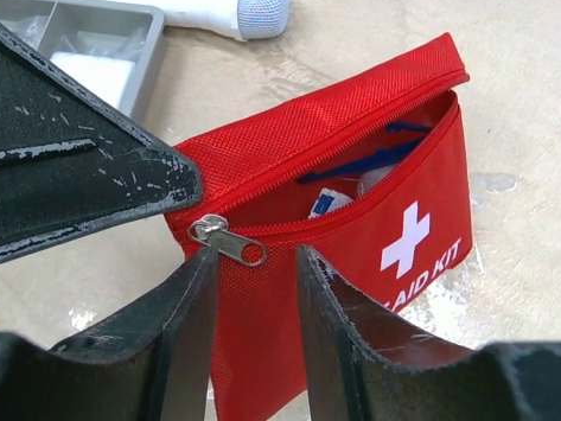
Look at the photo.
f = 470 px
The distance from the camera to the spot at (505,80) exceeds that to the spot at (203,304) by 22.0 cm.
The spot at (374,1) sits 35.5 cm from the camera.
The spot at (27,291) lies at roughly 31.3 cm from the camera.
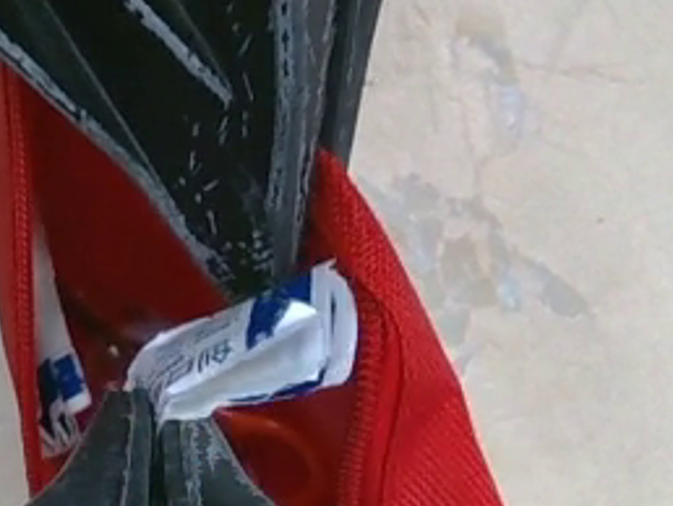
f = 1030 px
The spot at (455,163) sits 41.4 cm from the camera.
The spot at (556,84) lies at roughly 43.5 cm from the camera.
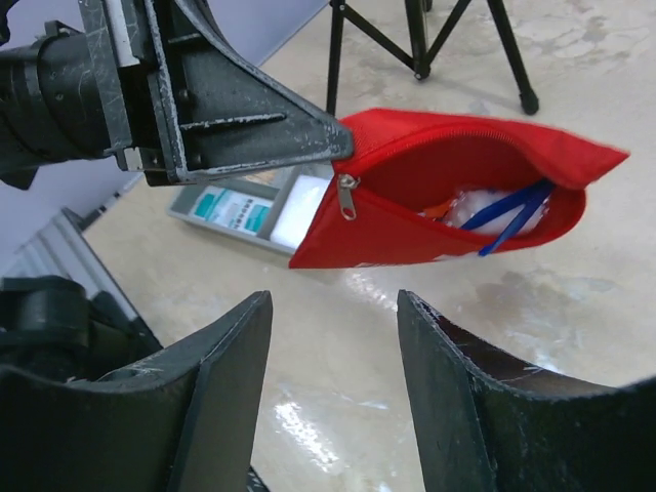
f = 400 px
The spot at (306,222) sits 44.5 cm from the camera.
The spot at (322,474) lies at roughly 35.0 cm from the camera.
